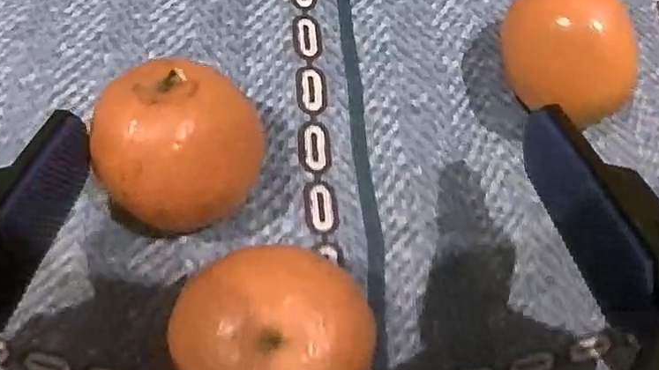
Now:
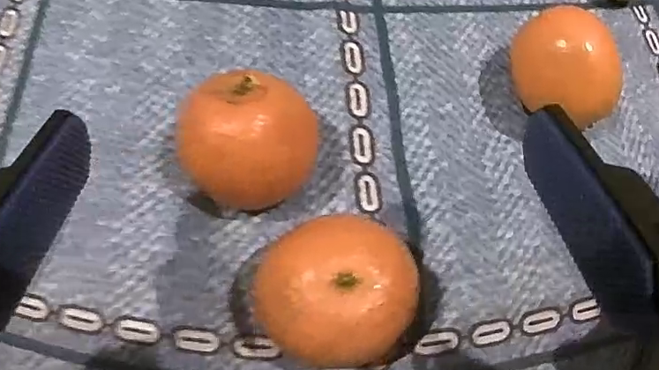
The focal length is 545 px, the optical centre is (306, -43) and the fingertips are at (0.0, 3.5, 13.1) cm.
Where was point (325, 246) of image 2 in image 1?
[255, 290]
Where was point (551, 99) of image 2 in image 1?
[549, 94]
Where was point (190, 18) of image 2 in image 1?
out of view
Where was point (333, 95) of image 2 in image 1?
[281, 85]
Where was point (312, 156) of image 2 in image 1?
[253, 162]
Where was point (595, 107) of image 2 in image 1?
[604, 99]
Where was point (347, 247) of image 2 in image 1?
[280, 294]
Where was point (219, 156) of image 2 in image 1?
[137, 168]
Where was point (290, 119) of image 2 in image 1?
[224, 122]
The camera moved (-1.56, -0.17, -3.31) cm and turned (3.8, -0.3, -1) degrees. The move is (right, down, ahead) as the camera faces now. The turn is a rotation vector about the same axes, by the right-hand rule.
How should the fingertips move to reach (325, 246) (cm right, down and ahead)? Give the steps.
Same point in image 1: (255, 290)
Lens distortion: too large to triangulate
Depth by eye ≈ 11.1 cm
Right of the camera ≈ 0.4 cm
Down from the camera ≈ 6.6 cm
Offset = (right, down, depth) − fingertips = (0.4, 6.6, 11.1) − (0.0, 3.5, 13.1) = (0.4, 3.1, -2.0) cm
Between the fingers? no
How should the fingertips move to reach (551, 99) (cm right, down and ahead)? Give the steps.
Same point in image 1: (549, 94)
Lens distortion: too large to triangulate
Depth by eye ≈ 15.3 cm
Right of the camera ≈ 7.6 cm
Down from the camera ≈ 4.4 cm
Offset = (right, down, depth) − fingertips = (7.6, 4.4, 15.3) − (0.0, 3.5, 13.1) = (7.6, 0.9, 2.2) cm
Between the fingers? no
